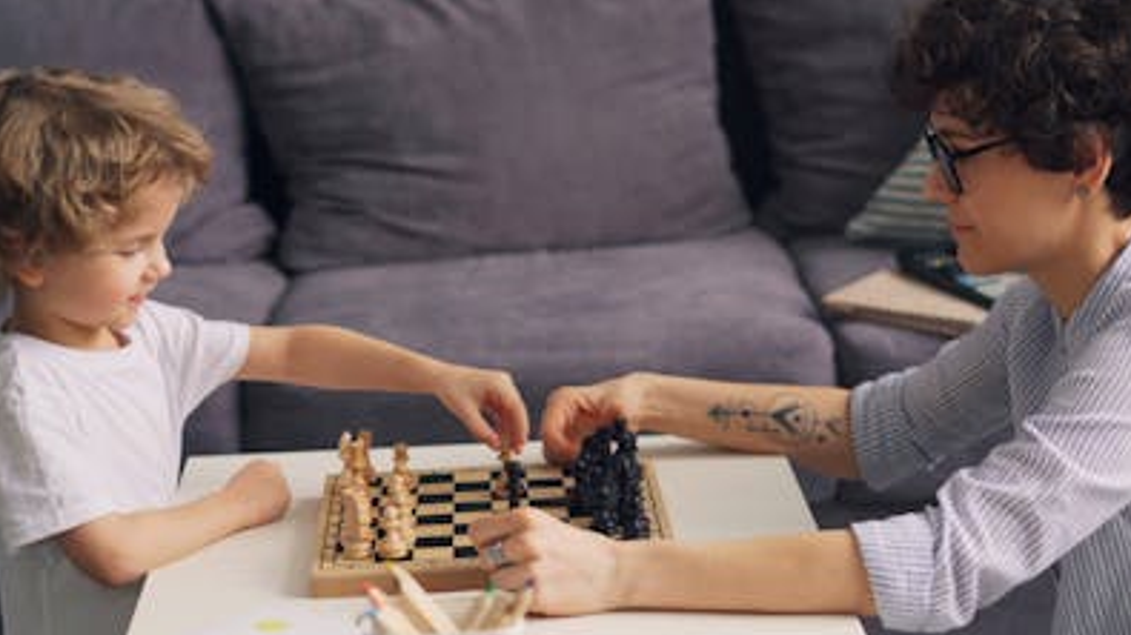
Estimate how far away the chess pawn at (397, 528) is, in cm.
156.5
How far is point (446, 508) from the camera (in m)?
1.637
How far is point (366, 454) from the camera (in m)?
1.703
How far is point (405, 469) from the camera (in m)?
1.693
